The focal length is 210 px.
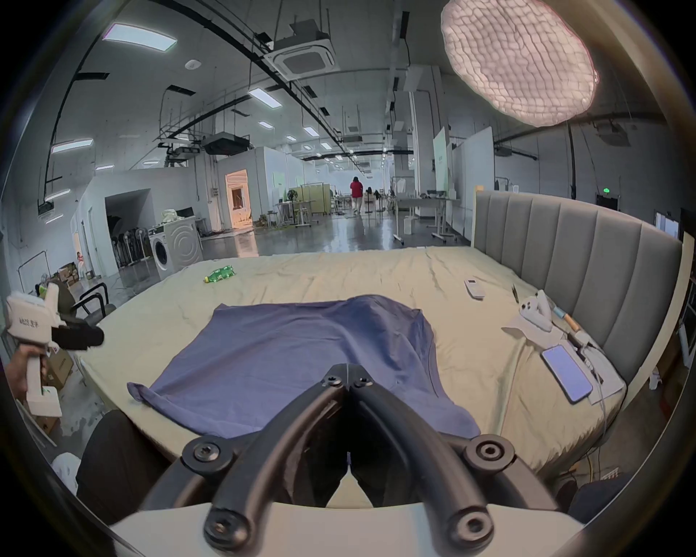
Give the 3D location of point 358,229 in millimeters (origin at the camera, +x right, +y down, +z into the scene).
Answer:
(243, -1171, 4768)

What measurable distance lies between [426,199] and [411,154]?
4.630 m

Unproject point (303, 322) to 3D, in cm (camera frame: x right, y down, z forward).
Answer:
(-12.0, 11.8, 53.5)

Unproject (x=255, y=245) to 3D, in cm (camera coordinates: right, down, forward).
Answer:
(-203.7, -72.0, 418.5)

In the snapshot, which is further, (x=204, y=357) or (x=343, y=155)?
(x=343, y=155)

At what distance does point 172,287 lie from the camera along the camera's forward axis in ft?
2.836

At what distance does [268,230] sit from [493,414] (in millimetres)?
6571

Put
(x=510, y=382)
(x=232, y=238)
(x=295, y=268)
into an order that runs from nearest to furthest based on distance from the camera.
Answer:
1. (x=510, y=382)
2. (x=295, y=268)
3. (x=232, y=238)

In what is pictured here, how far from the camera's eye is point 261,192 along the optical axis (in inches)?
257.41

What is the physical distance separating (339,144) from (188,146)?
5.716m

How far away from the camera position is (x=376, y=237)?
385.1 centimetres

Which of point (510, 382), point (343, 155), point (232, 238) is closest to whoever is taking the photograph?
point (510, 382)

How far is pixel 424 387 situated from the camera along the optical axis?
309mm

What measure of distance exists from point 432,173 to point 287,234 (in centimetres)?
439.2

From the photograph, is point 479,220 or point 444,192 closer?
point 479,220

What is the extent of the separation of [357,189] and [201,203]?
231.64 inches

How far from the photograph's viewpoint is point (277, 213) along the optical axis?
21.063 feet

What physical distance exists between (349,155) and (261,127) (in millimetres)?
3638

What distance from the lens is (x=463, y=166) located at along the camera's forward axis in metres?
2.967

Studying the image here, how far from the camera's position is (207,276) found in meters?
0.989

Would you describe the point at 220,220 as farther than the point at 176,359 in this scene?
Yes

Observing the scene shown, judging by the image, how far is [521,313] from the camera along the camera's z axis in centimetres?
46.6

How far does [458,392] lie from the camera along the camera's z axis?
0.990 feet
